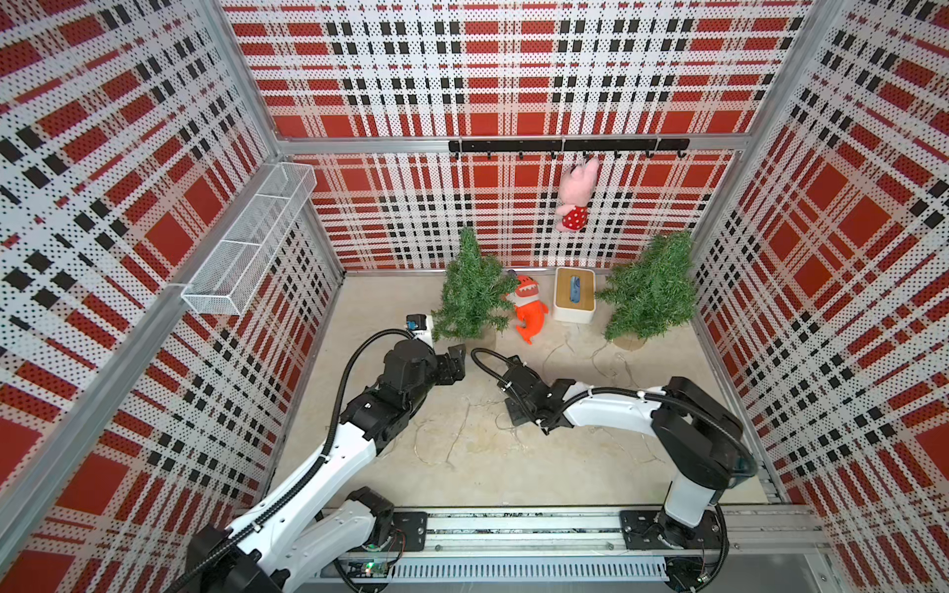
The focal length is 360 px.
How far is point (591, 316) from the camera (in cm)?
107.3
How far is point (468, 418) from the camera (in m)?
0.905
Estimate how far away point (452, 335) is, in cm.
87.9
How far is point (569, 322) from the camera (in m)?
1.092
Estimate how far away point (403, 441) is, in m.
0.873
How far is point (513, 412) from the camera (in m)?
0.807
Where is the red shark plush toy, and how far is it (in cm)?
(532, 312), 107.7 cm
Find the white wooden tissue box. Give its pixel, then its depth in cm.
(575, 300), 108.0 cm
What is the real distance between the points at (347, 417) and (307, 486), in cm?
10.4
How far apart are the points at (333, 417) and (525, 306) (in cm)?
64.5
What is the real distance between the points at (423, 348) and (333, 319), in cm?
65.8
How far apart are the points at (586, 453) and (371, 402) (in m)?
0.538
